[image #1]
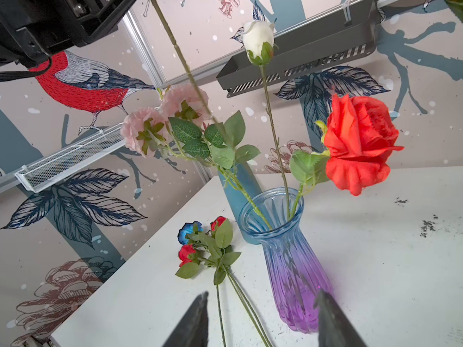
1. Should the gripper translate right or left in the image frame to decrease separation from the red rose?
right
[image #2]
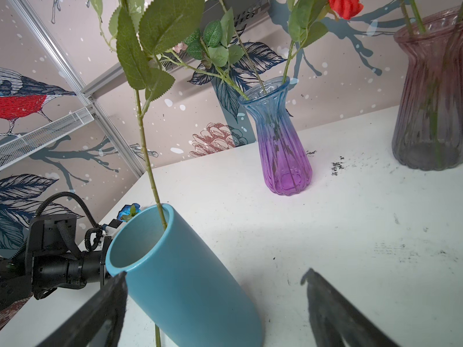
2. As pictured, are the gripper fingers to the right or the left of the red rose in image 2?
left
